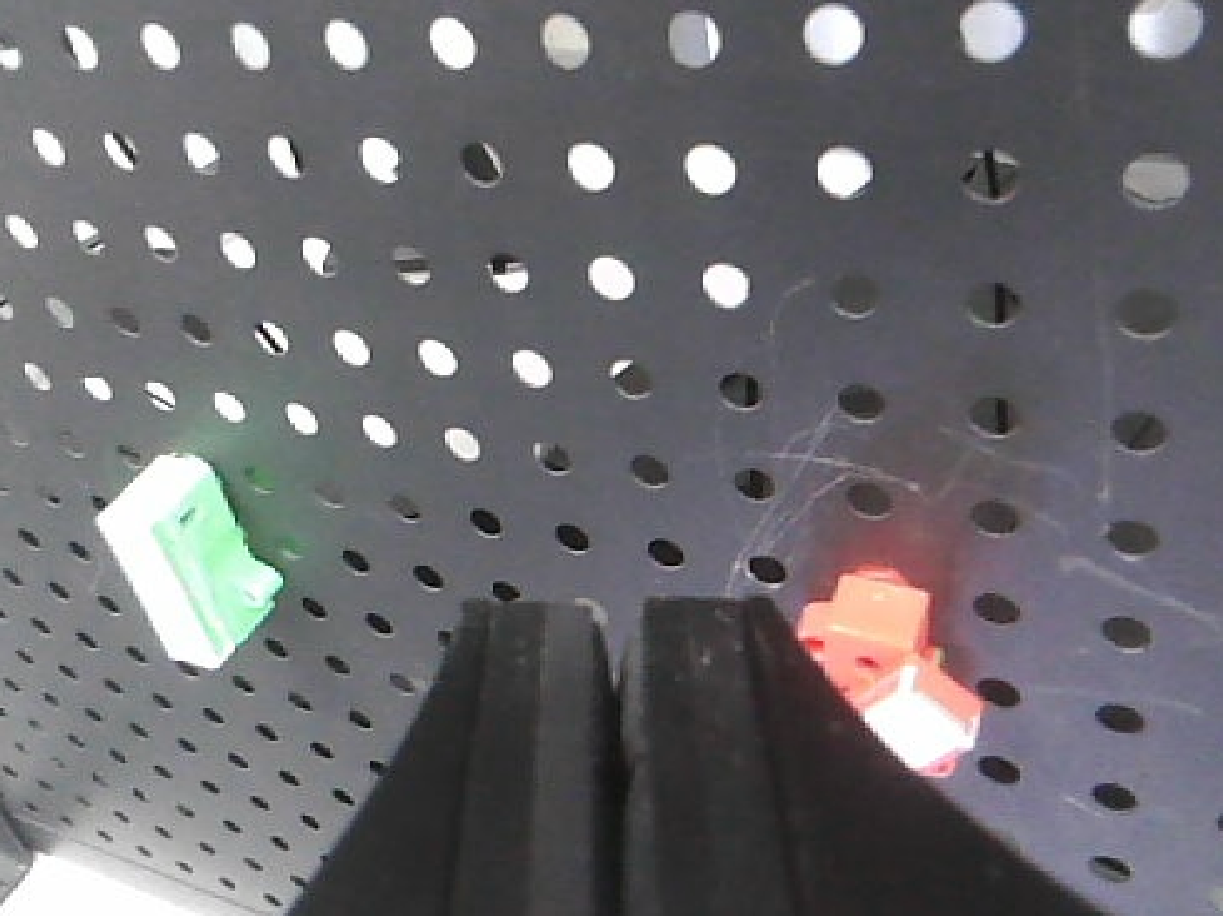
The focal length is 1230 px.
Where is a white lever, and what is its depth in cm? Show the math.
Pixel: (916, 719)
Opposite edges: (834, 586), (974, 746)
Size in the image = √((974 − 834)² + (746 − 586)²) = 213 px
Physical size ≈ 3.0 cm
Depth = focal length × physical size / size in the image = 1230 × 3.0 / 213 = 17.3 cm
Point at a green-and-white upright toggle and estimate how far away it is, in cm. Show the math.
Pixel: (186, 559)
Opposite edges: (136, 476), (241, 644)
Size in the image = √((241 − 136)² + (644 − 476)²) = 198 px
Physical size ≈ 3.9 cm
Depth = focal length × physical size / size in the image = 1230 × 3.9 / 198 = 24.2 cm
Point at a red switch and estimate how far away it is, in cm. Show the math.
Pixel: (889, 664)
Opposite edges: (835, 589), (973, 744)
Size in the image = √((973 − 835)² + (744 − 589)²) = 208 px
Physical size ≈ 3.0 cm
Depth = focal length × physical size / size in the image = 1230 × 3.0 / 208 = 17.7 cm
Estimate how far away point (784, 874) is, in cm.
7.7
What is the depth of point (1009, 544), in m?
0.170
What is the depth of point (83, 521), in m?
0.262
